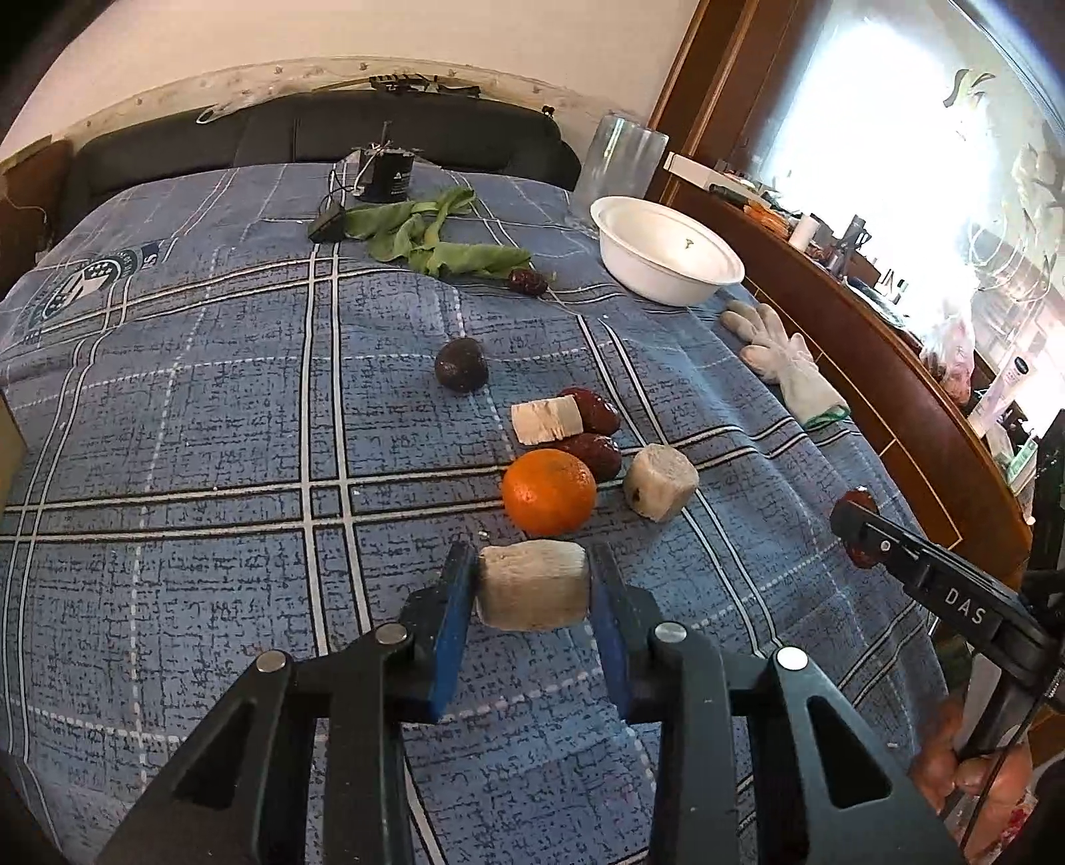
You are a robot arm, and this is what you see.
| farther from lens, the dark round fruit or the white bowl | The white bowl. |
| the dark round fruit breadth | 2.4 centimeters. |
